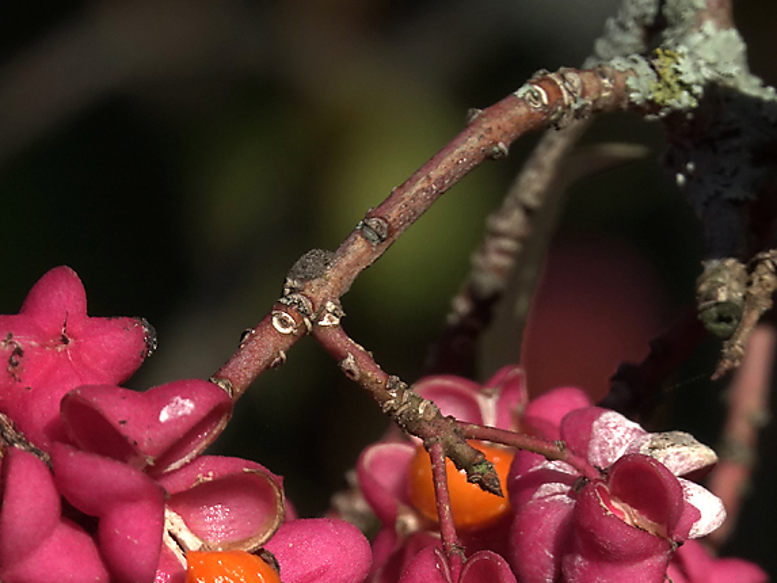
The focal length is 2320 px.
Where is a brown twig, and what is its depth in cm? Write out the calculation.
Location: (411, 205)
Opposite edges: (212, 378), (605, 65)
Size in the image = √((605 − 212)² + (378 − 65)²) = 502 px
True size ≈ 2.8 cm
Depth = focal length × true size ÷ size in the image = 2320 × 2.8 ÷ 502 = 12.9 cm
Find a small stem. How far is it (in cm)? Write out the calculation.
Location: (431, 418)
Opposite edges: (315, 332), (600, 477)
Size in the image = √((600 − 315)² + (477 − 332)²) = 320 px
True size ≈ 1.7 cm
Depth = focal length × true size ÷ size in the image = 2320 × 1.7 ÷ 320 = 12.3 cm
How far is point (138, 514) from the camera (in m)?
0.117
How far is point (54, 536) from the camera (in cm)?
11.7
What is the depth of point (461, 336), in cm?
16.4
